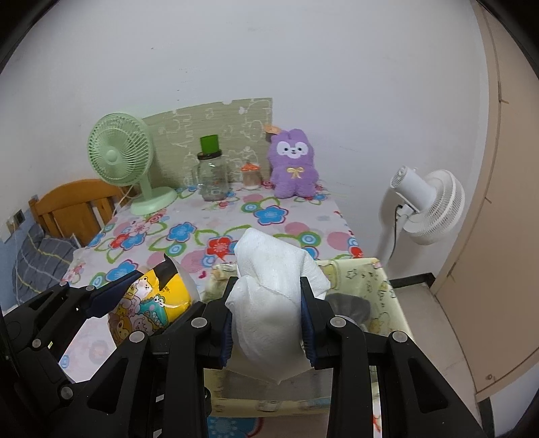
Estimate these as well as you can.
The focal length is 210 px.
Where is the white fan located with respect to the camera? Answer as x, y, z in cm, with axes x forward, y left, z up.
(50.9, -53.4, 7.5)

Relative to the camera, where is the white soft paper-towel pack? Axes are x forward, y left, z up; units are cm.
(8.9, 0.1, -3.0)

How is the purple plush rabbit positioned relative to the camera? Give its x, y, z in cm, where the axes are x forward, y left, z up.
(55.3, -6.5, 21.4)

